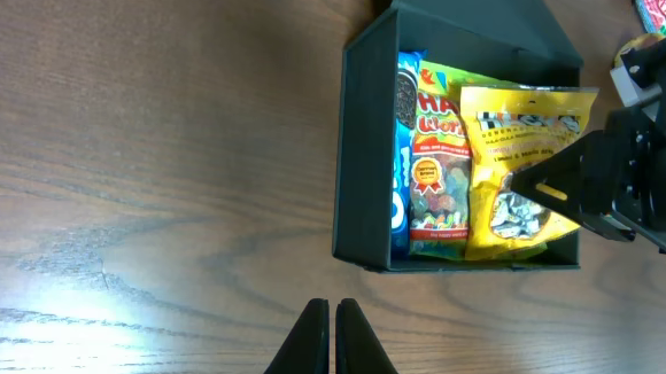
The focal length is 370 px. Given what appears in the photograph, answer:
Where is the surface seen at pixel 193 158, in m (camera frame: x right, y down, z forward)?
(-0.102, -0.021, 0.272)

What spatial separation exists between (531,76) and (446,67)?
84mm

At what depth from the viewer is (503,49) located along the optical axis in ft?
1.001

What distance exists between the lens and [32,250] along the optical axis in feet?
0.757

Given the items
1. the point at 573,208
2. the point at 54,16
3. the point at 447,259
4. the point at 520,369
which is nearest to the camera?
the point at 573,208

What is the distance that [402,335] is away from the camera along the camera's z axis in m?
0.336

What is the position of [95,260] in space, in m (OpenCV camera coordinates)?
(-0.157, 0.049, 0.244)

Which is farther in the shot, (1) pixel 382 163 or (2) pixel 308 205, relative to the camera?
(2) pixel 308 205

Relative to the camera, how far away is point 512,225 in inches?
12.08

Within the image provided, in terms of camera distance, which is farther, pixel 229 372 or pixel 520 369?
pixel 520 369

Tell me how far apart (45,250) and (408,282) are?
0.278 meters

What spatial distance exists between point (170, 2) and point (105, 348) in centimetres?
24.5

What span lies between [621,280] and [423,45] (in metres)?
0.411

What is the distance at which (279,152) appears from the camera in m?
0.298

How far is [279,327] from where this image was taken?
29.2cm

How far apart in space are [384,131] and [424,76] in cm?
9.8

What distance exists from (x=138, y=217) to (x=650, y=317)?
619 millimetres

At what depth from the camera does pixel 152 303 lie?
256 mm

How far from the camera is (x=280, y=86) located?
11.86 inches

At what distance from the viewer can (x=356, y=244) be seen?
274mm

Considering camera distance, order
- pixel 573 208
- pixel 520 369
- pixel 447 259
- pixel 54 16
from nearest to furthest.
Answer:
pixel 573 208 → pixel 54 16 → pixel 447 259 → pixel 520 369

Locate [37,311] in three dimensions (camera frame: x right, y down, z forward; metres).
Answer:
(-0.186, 0.078, 0.230)

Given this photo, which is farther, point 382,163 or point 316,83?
point 316,83
